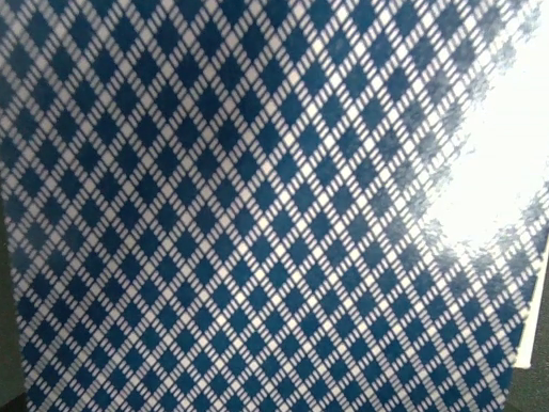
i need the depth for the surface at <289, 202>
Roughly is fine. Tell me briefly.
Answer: The range from the camera to the surface at <289, 202> is 4 cm.
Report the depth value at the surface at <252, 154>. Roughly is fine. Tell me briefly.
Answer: The distance from the camera to the surface at <252, 154> is 4 cm.
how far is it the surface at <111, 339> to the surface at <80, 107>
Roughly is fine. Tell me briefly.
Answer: The distance of the surface at <111, 339> from the surface at <80, 107> is about 3 cm.
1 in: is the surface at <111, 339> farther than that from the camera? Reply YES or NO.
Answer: YES
